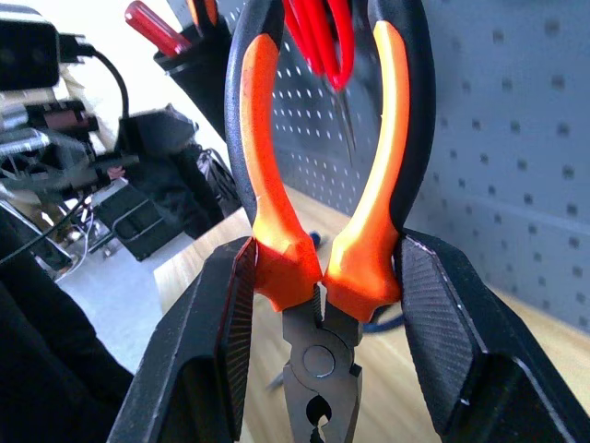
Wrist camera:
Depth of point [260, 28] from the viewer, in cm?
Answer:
9.8 centimetres
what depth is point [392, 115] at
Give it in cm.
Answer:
8.9 centimetres
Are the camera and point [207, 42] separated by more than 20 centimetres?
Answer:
Yes
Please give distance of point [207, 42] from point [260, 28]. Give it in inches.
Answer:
11.4 inches
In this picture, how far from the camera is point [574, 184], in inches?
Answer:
8.2 inches
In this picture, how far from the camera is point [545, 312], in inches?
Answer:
11.8 inches
